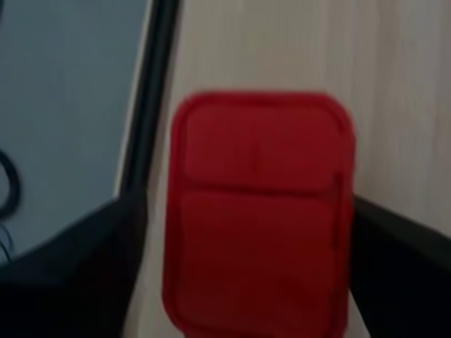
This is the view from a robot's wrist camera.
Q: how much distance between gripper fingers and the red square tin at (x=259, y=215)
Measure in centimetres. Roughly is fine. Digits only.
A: 3
